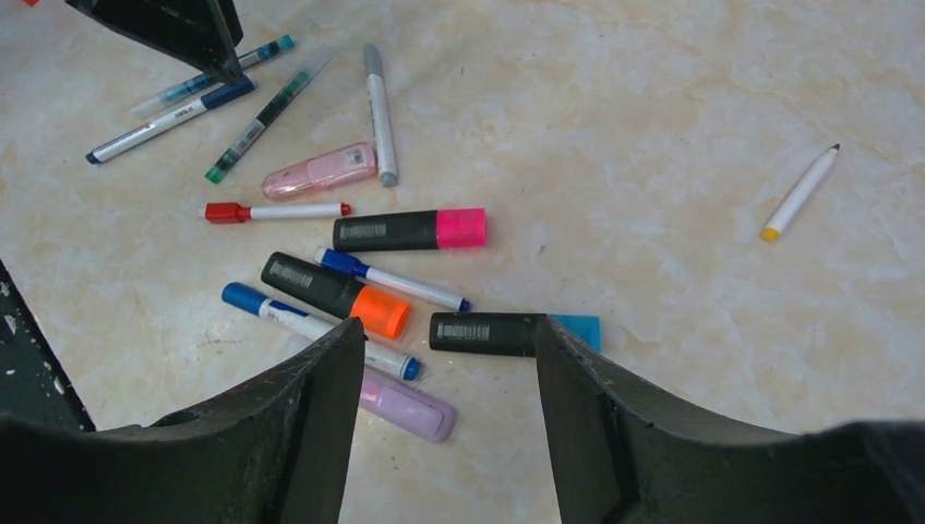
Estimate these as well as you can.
finger-to-black marker at (485, 334) gap ... 145 mm.
